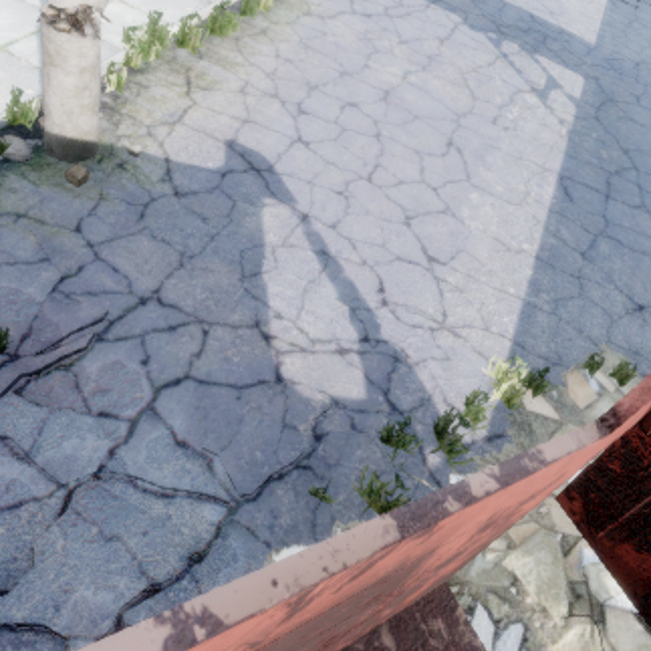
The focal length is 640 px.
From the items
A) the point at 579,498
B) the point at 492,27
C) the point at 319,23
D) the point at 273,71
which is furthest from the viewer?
the point at 492,27

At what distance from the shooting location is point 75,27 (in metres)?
5.59

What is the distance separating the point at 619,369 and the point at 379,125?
4271mm

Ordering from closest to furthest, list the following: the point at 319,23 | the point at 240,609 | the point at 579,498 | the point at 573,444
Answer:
the point at 240,609
the point at 573,444
the point at 579,498
the point at 319,23

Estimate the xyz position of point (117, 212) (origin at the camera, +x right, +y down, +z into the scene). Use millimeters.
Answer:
(-1957, -1124, 6262)

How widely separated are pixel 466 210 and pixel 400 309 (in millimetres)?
2000

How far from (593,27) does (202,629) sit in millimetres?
14755

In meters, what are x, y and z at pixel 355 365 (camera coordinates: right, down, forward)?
(0.29, 0.31, 5.88)

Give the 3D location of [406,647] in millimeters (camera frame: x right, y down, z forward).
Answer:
(374, 1376, 3077)

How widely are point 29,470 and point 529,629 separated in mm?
3411

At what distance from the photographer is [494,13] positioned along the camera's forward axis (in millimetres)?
11735

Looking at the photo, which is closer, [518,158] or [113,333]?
[113,333]

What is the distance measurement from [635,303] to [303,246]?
401 cm

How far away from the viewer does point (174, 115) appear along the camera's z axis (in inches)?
289

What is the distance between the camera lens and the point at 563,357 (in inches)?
258

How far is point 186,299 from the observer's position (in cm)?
586

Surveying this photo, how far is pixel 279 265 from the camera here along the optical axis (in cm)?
637

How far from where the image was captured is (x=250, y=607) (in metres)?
1.24

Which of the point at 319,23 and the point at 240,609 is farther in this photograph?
the point at 319,23

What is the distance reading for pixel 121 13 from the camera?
8.35m

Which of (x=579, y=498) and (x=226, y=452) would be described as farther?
(x=226, y=452)

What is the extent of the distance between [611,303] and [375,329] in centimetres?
305

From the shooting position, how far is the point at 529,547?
471 centimetres
